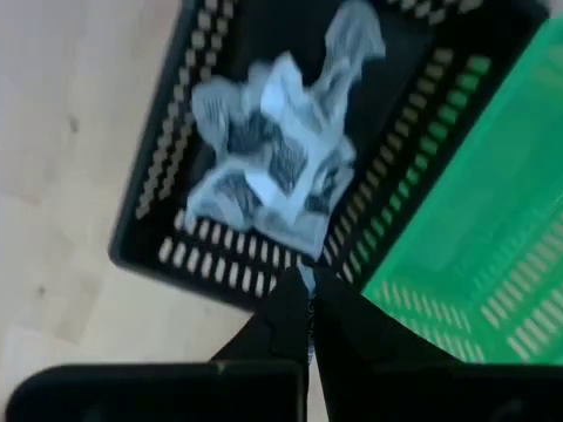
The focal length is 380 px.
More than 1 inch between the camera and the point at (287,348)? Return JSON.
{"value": true}
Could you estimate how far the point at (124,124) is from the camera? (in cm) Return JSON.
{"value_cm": 18.3}
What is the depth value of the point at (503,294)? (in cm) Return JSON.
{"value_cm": 22.5}
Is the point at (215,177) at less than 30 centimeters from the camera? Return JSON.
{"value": true}
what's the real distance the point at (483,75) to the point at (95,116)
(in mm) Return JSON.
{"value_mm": 168}
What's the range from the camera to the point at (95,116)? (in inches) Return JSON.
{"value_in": 7.1}
